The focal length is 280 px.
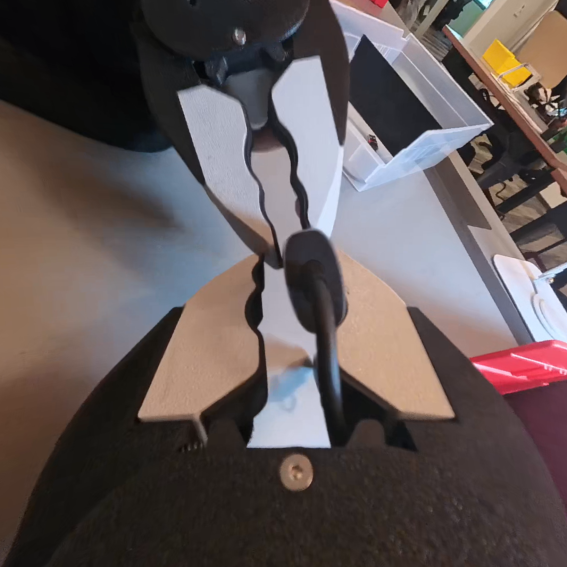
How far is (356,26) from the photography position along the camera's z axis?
14.51 inches

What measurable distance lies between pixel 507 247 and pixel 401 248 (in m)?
0.312

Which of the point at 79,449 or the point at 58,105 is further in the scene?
the point at 58,105

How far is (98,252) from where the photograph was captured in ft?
0.598

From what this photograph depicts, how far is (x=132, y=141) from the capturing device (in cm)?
22.0

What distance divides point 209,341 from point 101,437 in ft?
0.103

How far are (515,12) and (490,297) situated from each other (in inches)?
220.82

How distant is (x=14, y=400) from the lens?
13.8cm

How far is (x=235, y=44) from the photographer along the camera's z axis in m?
0.120

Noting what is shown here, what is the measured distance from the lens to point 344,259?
11.9cm

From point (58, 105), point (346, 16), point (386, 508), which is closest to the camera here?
point (386, 508)

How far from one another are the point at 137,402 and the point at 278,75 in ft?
0.508

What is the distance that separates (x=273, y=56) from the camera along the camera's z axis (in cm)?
12.4

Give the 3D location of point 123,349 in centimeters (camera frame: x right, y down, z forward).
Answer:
(-9.0, 3.7, 16.5)

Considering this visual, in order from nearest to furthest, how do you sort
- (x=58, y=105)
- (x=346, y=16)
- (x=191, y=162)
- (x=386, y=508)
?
(x=386, y=508) → (x=191, y=162) → (x=58, y=105) → (x=346, y=16)

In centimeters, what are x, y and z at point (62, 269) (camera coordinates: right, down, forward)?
(-12.8, -0.9, 17.0)

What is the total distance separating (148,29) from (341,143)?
0.098 m

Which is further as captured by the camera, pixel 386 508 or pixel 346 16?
pixel 346 16

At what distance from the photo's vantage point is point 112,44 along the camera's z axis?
198 mm

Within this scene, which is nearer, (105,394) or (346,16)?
(105,394)

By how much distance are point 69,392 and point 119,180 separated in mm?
146

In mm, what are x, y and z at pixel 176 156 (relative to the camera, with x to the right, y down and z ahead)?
(-91, -110, 243)

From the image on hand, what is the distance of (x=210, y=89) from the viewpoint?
12.6 cm
